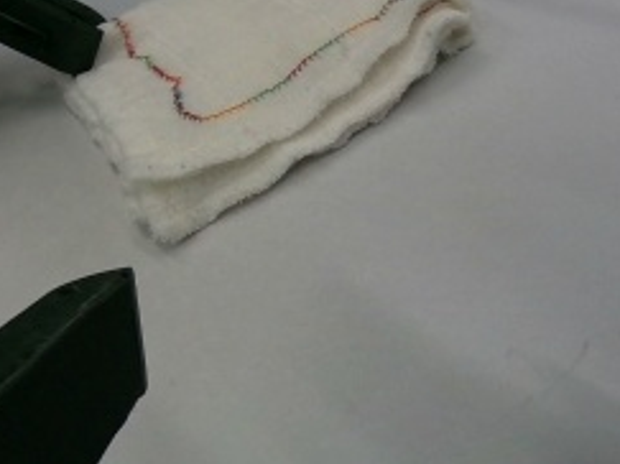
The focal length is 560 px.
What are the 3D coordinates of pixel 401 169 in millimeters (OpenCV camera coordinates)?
(30, -20, 179)

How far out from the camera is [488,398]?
0.125 m

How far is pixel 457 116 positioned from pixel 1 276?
0.168 meters

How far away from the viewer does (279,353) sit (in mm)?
150

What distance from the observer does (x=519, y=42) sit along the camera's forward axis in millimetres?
202

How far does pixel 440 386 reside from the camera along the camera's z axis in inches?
5.16

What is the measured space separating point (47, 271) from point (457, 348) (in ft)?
0.465

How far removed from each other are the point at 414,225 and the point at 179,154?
8.2 cm

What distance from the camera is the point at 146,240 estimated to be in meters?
0.193

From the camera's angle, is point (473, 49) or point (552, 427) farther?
point (473, 49)

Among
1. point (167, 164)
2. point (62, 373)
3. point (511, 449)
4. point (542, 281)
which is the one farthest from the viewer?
point (167, 164)

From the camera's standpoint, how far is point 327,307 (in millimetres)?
154

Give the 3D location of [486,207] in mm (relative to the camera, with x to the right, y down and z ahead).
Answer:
(52, -7, 160)

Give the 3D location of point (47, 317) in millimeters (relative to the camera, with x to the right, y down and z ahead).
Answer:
(-35, 11, 76)

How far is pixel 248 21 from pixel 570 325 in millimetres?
171

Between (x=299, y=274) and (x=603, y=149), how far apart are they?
0.324 feet

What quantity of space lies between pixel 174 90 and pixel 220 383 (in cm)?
11.7

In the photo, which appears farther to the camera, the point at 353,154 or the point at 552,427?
the point at 353,154

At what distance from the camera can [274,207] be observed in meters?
0.185

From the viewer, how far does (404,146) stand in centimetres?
18.5

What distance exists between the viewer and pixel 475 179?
16.7 centimetres

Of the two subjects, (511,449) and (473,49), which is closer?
(511,449)

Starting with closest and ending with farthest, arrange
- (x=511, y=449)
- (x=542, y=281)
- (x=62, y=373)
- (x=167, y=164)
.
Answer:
(x=62, y=373)
(x=511, y=449)
(x=542, y=281)
(x=167, y=164)
